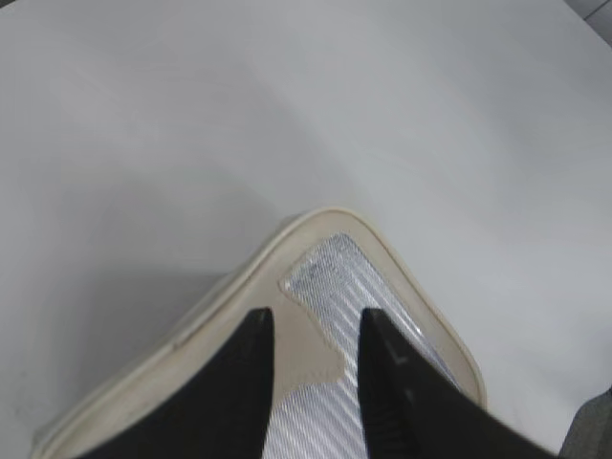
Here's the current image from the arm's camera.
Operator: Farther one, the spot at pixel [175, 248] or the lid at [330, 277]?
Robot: That would be the spot at pixel [175, 248].
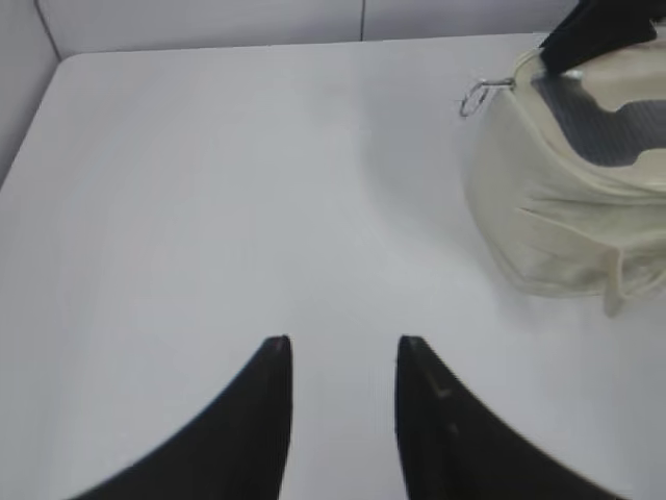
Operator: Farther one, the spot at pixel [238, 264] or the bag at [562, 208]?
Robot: That would be the spot at pixel [238, 264].
